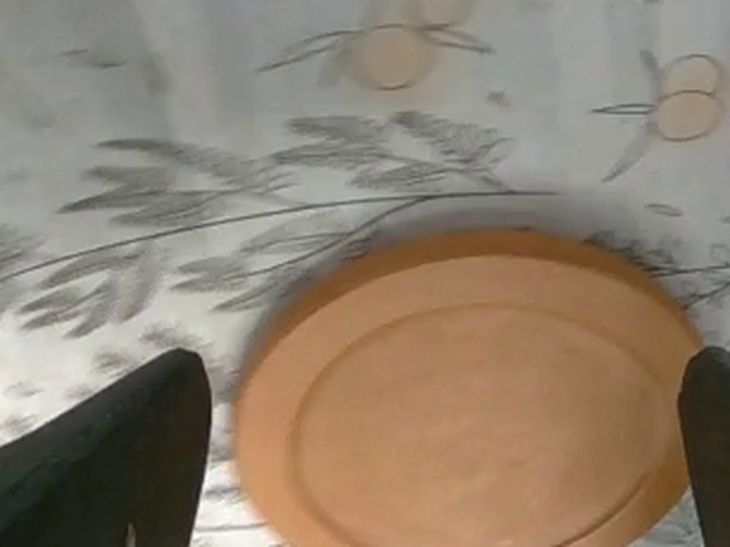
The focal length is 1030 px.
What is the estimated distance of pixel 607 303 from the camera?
0.173 metres

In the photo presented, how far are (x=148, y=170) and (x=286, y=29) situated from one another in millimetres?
32

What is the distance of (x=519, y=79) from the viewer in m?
0.154

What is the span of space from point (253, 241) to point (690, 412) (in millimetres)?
74

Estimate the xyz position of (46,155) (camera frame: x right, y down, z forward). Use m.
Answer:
(-0.048, -0.018, 0.159)

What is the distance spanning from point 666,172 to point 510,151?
1.05 inches

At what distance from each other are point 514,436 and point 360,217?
55mm

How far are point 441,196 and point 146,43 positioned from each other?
5.1cm

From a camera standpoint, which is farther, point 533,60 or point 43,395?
point 43,395

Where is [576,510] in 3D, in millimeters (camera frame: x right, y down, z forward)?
(43, 47, 204)

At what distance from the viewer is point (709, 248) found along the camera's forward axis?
174mm

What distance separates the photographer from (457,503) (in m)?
0.202

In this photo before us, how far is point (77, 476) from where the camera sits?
10.3 cm

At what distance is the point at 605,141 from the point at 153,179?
0.071 metres

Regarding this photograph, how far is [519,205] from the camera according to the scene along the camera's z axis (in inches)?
6.58

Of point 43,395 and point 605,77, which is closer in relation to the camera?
point 605,77

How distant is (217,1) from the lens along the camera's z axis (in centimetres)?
14.5

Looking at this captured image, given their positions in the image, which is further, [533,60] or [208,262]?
[208,262]

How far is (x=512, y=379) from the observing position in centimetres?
18.4

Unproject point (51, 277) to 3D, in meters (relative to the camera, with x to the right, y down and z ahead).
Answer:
(-0.051, 0.000, 0.173)

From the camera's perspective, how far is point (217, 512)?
20.9 centimetres
